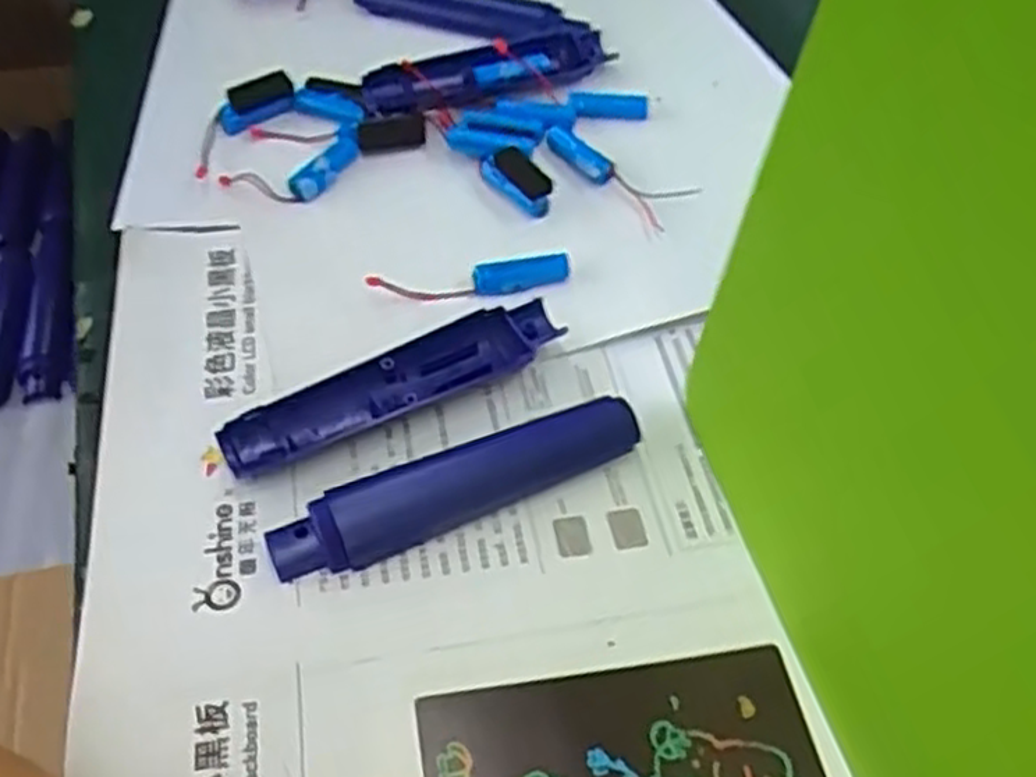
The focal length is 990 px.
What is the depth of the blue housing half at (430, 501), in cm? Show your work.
Edge pixels: (270, 560), (629, 405)
Real size ~ 17.4 cm
Apparent size = sqrt((629 - 270)**2 + (560 - 405)**2) = 391 px
Depth = focal length * real size / apparent size = 990 * 17.4 / 391 = 44.1 cm
